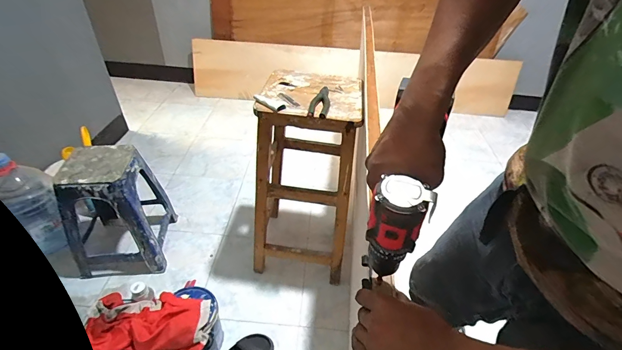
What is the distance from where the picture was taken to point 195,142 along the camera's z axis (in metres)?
2.16

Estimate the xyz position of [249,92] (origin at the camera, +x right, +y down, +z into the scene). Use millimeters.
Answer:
(-492, -653, 2605)

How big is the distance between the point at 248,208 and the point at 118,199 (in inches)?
26.09

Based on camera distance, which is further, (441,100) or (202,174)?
(202,174)

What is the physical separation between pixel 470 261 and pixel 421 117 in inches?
13.85

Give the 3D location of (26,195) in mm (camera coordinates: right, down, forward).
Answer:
(-1078, 76, 1239)

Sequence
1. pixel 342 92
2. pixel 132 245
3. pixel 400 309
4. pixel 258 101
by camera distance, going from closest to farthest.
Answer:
1. pixel 400 309
2. pixel 258 101
3. pixel 342 92
4. pixel 132 245

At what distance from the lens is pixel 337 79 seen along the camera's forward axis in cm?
111.9

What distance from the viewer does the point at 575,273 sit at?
1.158 ft

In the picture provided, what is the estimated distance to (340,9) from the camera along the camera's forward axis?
7.679ft

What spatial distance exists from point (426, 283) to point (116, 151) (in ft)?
3.83

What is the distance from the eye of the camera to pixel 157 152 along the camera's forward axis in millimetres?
2027

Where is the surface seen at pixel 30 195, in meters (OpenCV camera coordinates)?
(-1.072, 0.078, 1.252)

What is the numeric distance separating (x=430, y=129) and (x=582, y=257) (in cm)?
17.5

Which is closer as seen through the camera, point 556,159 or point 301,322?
point 556,159

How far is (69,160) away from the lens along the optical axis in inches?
46.22

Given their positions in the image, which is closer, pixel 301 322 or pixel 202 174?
pixel 301 322

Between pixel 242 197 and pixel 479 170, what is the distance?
1.51m

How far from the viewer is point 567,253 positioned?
365 millimetres

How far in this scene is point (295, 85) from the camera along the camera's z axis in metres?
1.09

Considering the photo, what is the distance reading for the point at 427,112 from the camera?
0.34 m

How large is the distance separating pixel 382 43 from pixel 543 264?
7.680 feet

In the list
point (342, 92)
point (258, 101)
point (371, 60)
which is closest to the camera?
point (258, 101)
